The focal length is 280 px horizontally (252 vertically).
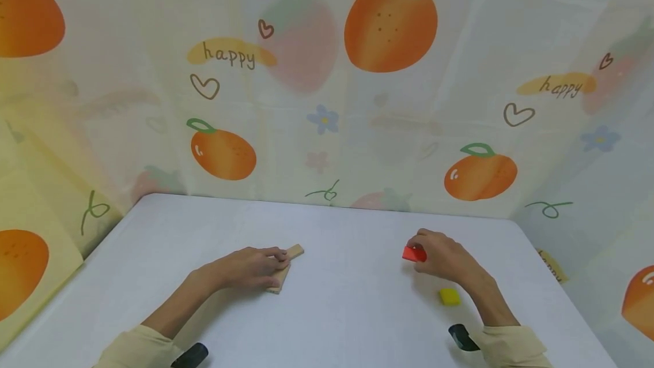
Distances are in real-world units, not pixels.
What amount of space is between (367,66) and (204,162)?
45.6 centimetres

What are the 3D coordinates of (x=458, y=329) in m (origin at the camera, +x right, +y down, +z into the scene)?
(0.210, 0.257, 0.448)

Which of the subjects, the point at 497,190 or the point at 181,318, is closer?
the point at 181,318

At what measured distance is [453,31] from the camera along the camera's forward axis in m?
0.454

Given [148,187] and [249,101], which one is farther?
[148,187]

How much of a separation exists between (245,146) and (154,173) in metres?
0.275

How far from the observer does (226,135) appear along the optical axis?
0.617 metres

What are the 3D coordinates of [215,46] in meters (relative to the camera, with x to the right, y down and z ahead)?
(-0.193, -0.264, 0.479)

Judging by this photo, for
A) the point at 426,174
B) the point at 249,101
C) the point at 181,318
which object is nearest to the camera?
the point at 181,318

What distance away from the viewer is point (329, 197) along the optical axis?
0.728 meters

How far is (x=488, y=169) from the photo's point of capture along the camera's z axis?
2.103 ft

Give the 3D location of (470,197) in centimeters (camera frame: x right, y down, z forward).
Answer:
(36.1, 3.7, 69.8)

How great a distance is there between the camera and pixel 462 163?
64.6 centimetres

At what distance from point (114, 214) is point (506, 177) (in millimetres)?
926

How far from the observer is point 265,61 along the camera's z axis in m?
0.492

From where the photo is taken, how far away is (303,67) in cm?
49.3

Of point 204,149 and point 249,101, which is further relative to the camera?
point 204,149

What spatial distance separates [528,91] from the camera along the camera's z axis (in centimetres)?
51.6

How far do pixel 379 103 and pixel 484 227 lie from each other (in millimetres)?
469

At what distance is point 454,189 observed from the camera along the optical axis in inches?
27.37

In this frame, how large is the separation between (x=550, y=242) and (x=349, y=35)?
79.0cm

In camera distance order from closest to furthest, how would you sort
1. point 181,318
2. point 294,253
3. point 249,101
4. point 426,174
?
point 181,318, point 249,101, point 294,253, point 426,174

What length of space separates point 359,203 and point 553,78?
484mm
